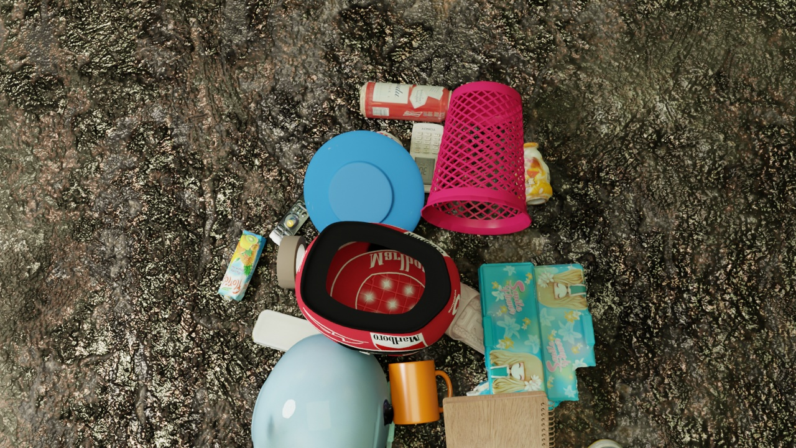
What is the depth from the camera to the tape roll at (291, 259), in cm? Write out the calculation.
Edge pixels: (295, 235), (282, 287)
True size parallel to the image plane ≈ 9.5 cm
Apparent size = √((295 - 282)² + (287 - 235)²) = 54 px
Focal length ≈ 570 px
Depth = focal length · true size / apparent size = 570 · 9.5 / 54 = 100.3 cm
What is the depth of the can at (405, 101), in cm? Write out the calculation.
Edge pixels: (359, 98), (449, 104)
True size parallel to the image plane ≈ 16.9 cm
Apparent size = √((449 - 359)² + (104 - 98)²) = 90 px
Depth = focal length · true size / apparent size = 570 · 16.9 / 90 = 107.0 cm
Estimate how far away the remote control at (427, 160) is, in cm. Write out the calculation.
Edge pixels: (440, 124), (425, 192)
True size parallel to the image plane ≈ 13.1 cm
Apparent size = √((440 - 425)² + (192 - 124)²) = 70 px
Depth = focal length · true size / apparent size = 570 · 13.1 / 70 = 106.7 cm
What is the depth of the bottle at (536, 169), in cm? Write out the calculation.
Edge pixels: (535, 142), (538, 204)
True size parallel to the image plane ≈ 11.2 cm
Apparent size = √((538 - 535)² + (204 - 142)²) = 62 px
Depth = focal length · true size / apparent size = 570 · 11.2 / 62 = 103.0 cm
